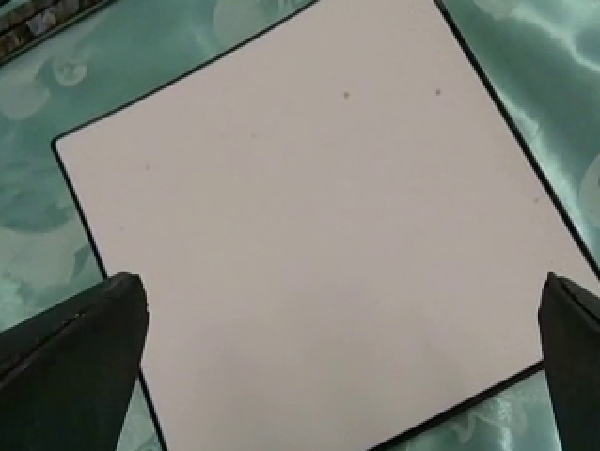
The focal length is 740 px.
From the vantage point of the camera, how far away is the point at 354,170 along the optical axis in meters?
0.359

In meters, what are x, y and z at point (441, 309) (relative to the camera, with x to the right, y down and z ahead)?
(0.064, 0.038, 0.330)

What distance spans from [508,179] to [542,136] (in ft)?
0.100

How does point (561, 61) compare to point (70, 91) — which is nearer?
point (561, 61)

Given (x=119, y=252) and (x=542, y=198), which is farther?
(x=119, y=252)

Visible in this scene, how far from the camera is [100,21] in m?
0.437

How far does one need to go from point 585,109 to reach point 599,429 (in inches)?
10.00

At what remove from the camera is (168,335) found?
1.207ft

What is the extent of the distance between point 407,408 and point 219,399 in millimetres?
89

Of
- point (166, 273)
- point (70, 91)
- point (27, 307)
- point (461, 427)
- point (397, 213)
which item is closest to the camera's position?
point (461, 427)

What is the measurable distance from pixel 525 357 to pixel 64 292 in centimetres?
24.0

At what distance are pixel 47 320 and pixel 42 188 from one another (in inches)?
12.72

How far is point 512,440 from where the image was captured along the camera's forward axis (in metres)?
0.316

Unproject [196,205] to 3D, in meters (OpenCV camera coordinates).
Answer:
(-0.051, -0.010, 0.380)

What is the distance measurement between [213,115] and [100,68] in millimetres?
87

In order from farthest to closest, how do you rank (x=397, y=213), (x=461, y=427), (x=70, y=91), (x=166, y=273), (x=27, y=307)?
(x=70, y=91), (x=27, y=307), (x=166, y=273), (x=397, y=213), (x=461, y=427)

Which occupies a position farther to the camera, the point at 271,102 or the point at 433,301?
the point at 271,102

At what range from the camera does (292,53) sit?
38.1cm

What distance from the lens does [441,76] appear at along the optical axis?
13.91 inches

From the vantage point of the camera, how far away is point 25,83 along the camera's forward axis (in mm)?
443

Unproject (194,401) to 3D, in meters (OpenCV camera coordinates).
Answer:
(-0.049, 0.083, 0.354)

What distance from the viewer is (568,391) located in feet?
0.425

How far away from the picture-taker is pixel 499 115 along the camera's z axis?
0.340 metres
